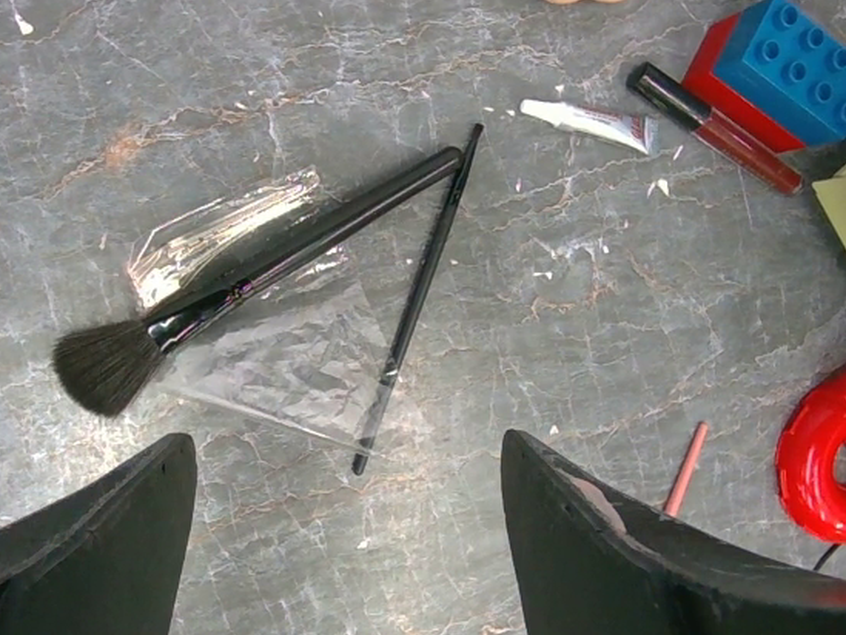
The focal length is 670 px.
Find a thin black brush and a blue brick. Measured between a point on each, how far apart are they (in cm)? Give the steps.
Thin black brush: pixel (441, 233), depth: about 29.5 cm
Blue brick: pixel (786, 63), depth: about 28.1 cm
Gap in the image plane: about 16.2 cm
Depth gap = 29.5 - 28.1 = 1.4 cm
Distance = sqrt(gap in the image plane^2 + depth gap^2) = sqrt(16.2^2 + 1.4^2) = 16.3 cm
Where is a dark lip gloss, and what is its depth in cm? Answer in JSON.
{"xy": [726, 137], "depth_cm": 31.0}
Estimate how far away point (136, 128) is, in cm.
26.7
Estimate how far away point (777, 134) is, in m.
0.31
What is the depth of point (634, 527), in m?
0.09
